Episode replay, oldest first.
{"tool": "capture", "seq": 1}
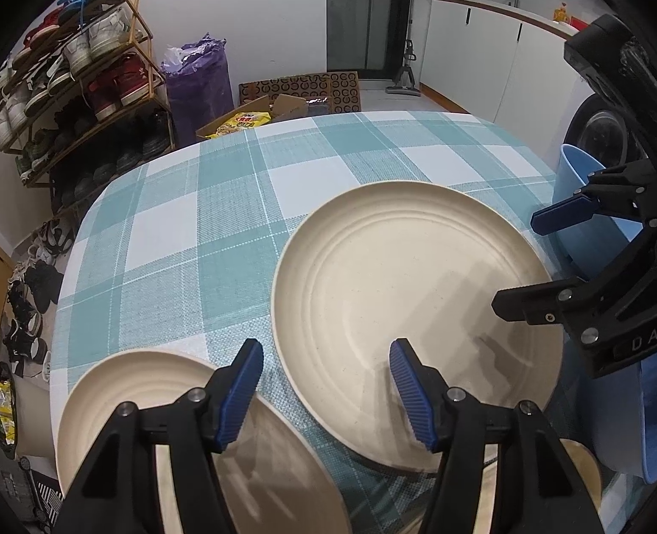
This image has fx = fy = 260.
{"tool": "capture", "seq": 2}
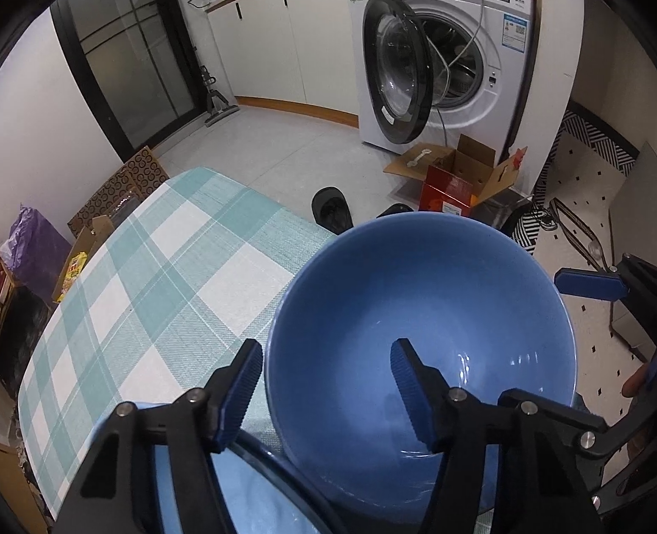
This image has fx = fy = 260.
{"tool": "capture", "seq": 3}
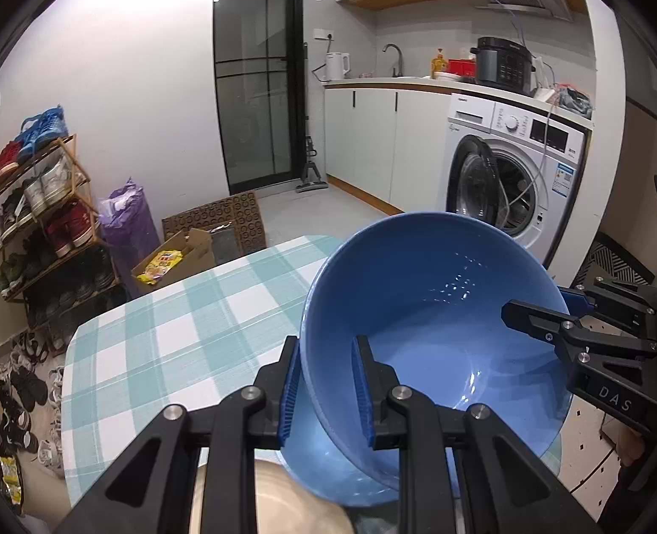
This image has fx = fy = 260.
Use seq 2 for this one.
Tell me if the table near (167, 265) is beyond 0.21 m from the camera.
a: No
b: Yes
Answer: b
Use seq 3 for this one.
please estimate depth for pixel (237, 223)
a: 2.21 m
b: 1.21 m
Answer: b
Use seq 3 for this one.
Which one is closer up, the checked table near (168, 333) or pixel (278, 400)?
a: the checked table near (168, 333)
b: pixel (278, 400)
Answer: b
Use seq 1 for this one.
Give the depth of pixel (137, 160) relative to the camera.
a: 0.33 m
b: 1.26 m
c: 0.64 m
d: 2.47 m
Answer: c
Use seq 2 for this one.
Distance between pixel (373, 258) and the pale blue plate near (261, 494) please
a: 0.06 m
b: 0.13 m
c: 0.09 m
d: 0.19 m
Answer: d
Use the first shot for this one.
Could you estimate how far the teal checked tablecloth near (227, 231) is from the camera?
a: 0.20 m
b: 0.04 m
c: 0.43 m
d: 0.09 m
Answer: a
